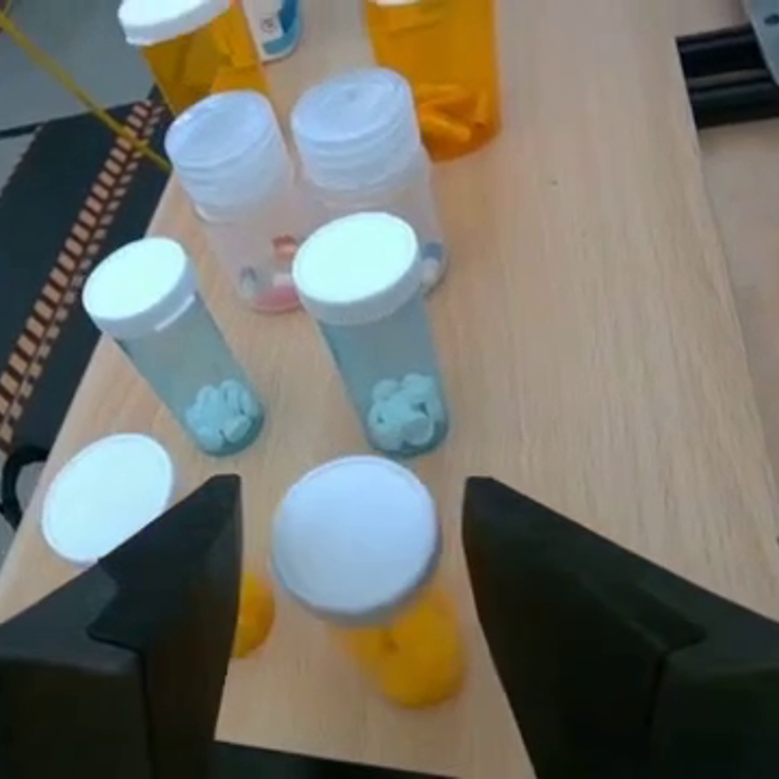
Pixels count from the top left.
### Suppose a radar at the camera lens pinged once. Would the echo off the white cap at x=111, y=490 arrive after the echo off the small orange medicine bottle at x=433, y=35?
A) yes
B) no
B

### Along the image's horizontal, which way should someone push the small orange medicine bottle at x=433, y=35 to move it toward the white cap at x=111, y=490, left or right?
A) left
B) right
A

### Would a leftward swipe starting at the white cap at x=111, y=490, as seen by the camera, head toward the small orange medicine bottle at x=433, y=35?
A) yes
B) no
B

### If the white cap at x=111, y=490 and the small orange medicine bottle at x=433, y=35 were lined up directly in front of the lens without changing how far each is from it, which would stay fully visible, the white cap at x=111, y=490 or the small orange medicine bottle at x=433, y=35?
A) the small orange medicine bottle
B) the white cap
B

